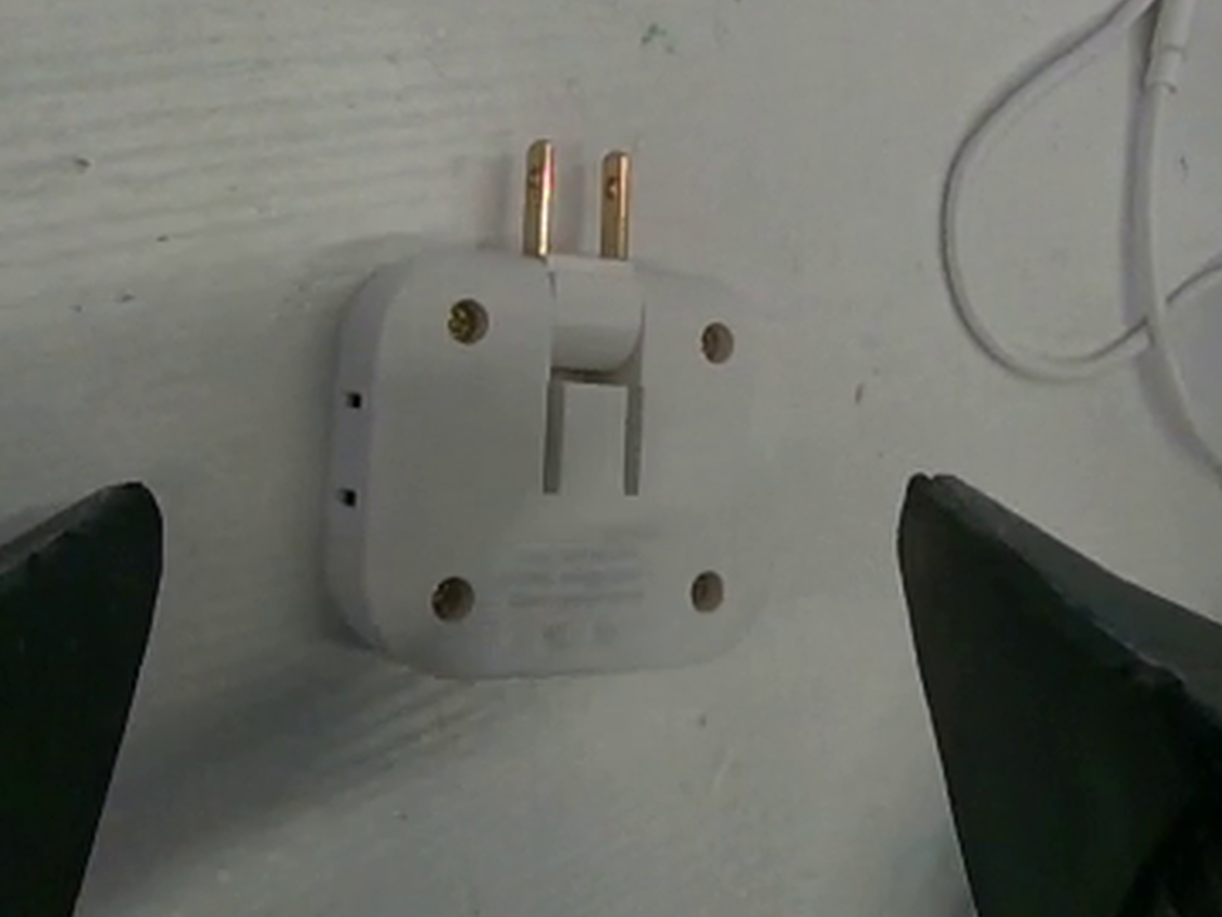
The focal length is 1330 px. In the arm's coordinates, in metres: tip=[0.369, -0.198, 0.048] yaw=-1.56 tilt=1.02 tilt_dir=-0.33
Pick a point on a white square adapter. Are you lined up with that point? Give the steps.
White square adapter: at (541, 409)
Going straight down, the gripper lands at: (442, 488)
Offset right in the image: about 0.014 m
Offset up in the image: about 0.010 m
Image right, in the arm's axes = (cos(yaw), sin(yaw)) = (cos(-1.56), sin(-1.56)) = (0.011, -1.000)
Image up, in the arm's axes = (-sin(yaw), cos(yaw)) = (1.000, 0.011)
Move = offset right * image right + offset up * image up = 0.014 * (0.011, -1.000) + 0.010 * (1.000, 0.011) = (0.010, -0.014) m
Goal = tip + move = (0.369, -0.198) + (0.010, -0.014) = (0.379, -0.212) m
Distance to move = sqrt(0.010^2 + (-0.014)^2) = 0.017 m
Lined up (within 0.02 m)? 0.017 < 0.02, so yes
